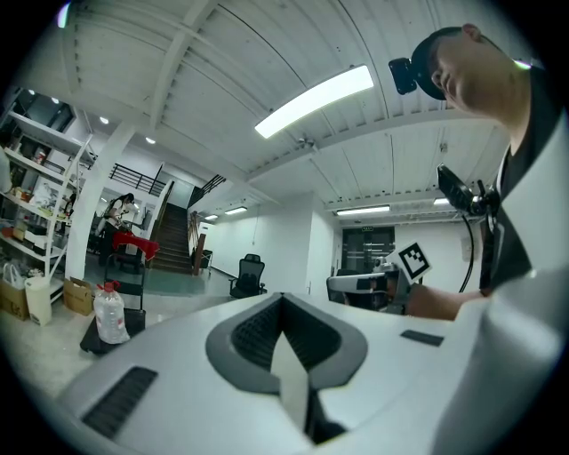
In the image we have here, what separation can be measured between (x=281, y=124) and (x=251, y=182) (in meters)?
1.767

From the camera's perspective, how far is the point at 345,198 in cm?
325.5

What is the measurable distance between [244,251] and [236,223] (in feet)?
4.339

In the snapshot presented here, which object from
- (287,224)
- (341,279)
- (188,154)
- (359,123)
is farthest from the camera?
(287,224)

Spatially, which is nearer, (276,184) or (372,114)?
(372,114)

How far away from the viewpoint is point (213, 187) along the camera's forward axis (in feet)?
15.265

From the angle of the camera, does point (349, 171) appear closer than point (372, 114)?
No

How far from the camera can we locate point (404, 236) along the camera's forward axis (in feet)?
11.857

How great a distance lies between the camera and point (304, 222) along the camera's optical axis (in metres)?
3.083

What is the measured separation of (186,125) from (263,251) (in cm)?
324.6

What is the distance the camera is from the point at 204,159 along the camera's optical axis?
2.123 m

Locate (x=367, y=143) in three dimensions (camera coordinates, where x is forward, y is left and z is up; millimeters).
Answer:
(1570, -1214, 1205)

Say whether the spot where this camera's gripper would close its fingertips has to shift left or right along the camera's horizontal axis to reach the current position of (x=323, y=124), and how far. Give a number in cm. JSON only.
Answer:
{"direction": "right", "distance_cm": 50.8}

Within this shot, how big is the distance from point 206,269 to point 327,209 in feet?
15.732

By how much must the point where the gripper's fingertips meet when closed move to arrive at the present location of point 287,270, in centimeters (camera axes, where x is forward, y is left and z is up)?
(287.6, -8.9, -95.0)

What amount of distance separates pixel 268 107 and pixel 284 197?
2.489 m

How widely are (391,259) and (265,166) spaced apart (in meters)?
2.580

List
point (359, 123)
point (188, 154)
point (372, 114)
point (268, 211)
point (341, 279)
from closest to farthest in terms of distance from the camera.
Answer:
point (341, 279) < point (372, 114) < point (359, 123) < point (188, 154) < point (268, 211)

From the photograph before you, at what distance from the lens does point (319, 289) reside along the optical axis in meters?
3.123

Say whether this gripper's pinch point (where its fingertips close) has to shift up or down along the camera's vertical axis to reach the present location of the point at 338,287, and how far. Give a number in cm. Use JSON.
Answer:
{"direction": "down", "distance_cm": 5.4}

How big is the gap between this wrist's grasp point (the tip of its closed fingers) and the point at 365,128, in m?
2.012

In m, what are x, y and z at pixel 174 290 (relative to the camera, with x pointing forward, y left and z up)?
(1.909, 1.964, -1.149)

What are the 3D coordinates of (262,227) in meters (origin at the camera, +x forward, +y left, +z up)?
(3.931, 0.609, -0.006)

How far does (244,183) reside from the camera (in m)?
2.781

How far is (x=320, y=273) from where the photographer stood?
319.1cm

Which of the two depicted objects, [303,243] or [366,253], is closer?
[303,243]

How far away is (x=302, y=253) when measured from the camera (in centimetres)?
288.3
